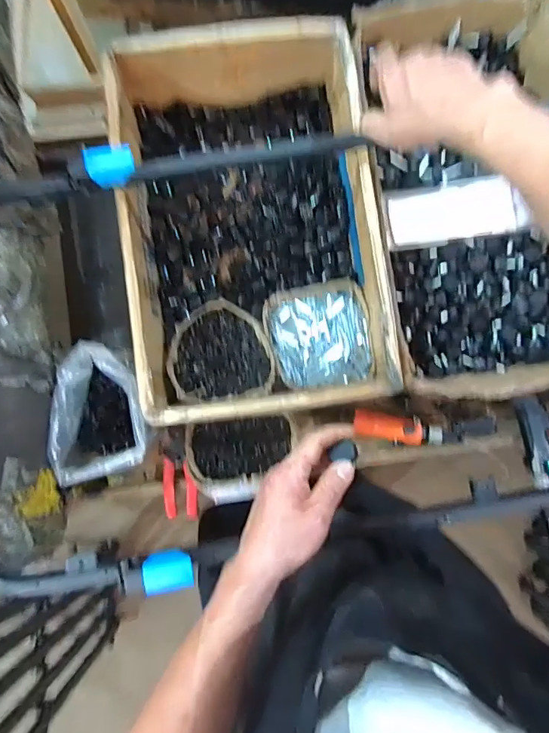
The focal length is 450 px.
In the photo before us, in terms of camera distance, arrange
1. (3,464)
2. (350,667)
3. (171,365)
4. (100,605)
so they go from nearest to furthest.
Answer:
(350,667) < (3,464) < (171,365) < (100,605)

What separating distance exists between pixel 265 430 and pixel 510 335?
42.7cm

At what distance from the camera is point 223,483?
0.718 metres

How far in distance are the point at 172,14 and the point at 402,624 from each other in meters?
1.722

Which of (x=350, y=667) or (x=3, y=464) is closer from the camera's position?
(x=350, y=667)

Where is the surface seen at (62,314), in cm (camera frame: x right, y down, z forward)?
(-39.9, -10.0, 81.1)

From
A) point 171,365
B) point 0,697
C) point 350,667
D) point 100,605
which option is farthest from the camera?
point 100,605

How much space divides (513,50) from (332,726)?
0.942 m

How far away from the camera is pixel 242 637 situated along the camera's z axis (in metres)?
0.418

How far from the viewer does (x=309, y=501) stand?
44.7 centimetres

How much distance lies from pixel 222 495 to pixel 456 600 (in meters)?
0.370

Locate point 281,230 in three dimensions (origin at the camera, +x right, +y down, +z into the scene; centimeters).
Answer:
(1.0, -23.2, 73.6)

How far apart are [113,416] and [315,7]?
1.424 m

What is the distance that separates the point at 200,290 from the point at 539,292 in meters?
0.548

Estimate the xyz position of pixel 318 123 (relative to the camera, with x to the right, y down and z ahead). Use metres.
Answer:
(0.072, -0.408, 0.717)

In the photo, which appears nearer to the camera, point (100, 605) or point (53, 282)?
point (53, 282)

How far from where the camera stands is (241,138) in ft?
2.398

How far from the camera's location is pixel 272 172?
2.410 ft

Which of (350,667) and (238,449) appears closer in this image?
(350,667)

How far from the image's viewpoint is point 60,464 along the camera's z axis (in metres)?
0.609

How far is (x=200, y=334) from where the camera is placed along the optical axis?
689 millimetres

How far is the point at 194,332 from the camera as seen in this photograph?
68.8 cm

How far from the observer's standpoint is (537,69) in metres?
0.700
